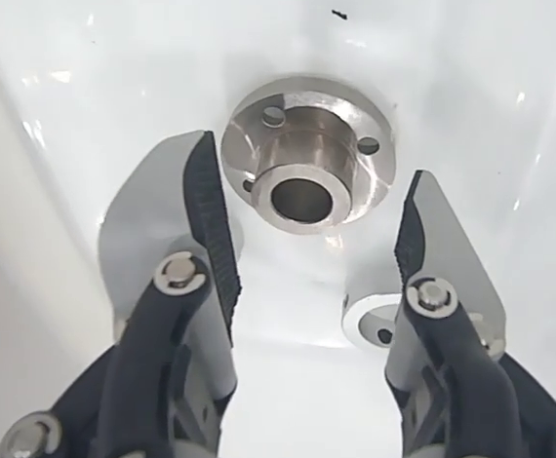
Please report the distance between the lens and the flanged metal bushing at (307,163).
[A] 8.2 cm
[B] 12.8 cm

B

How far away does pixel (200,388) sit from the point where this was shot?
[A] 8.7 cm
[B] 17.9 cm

A

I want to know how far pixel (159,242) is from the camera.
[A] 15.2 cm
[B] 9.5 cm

B

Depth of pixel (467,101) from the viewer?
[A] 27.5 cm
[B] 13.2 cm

B

